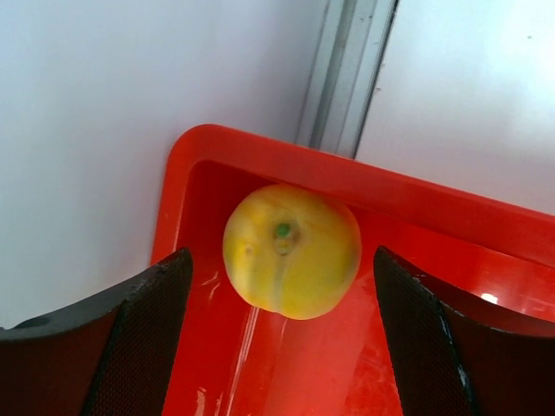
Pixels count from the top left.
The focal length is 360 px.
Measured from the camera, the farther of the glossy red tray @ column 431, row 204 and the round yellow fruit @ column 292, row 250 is the round yellow fruit.
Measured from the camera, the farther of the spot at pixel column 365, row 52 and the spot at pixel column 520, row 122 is the spot at pixel column 365, row 52.
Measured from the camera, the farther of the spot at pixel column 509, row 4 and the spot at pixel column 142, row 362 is the spot at pixel column 509, row 4.
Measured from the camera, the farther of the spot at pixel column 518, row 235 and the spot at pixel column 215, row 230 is the spot at pixel column 215, row 230.
